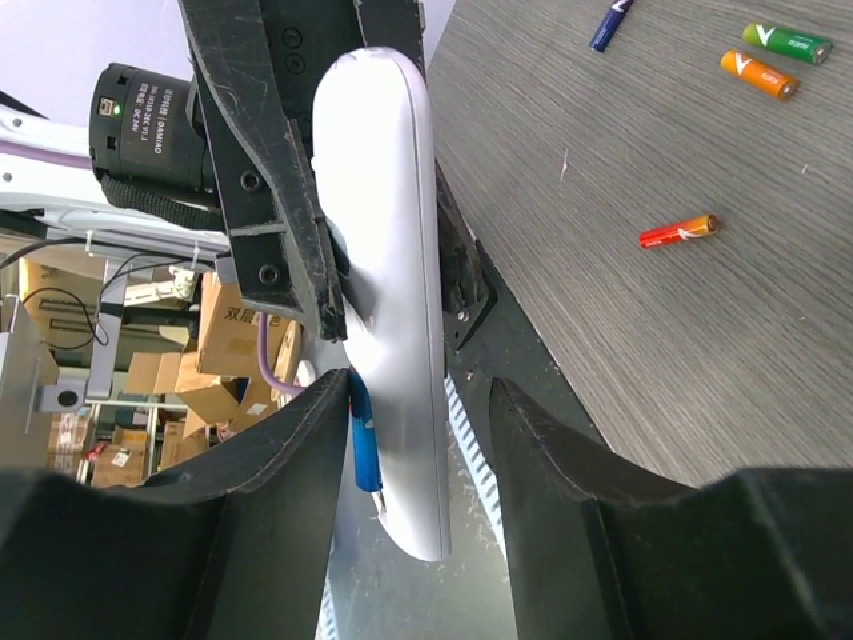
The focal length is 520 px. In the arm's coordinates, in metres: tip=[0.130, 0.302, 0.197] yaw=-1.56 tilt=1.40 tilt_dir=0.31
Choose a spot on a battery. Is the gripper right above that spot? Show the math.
Battery: at (807, 47)
Where the gripper would land: (770, 430)
Error right in the picture: about 0.060 m
Error up in the picture: about 0.161 m
Picture right, in the arm's axes = (cos(yaw), sin(yaw)) = (cos(-1.56), sin(-1.56)) = (0.011, -1.000)
Picture up, in the arm's axes = (-sin(yaw), cos(yaw)) = (1.000, 0.011)
Move = error right * picture right + error up * picture up = 0.060 * (0.011, -1.000) + 0.161 * (1.000, 0.011) = (0.162, -0.058) m
Target = tip + move = (0.130, 0.302) + (0.162, -0.058) = (0.292, 0.244) m
Length of the move = sqrt(0.162^2 + (-0.058)^2) = 0.172 m
Lined up (within 0.02 m)? 0.172 >= 0.02, so no
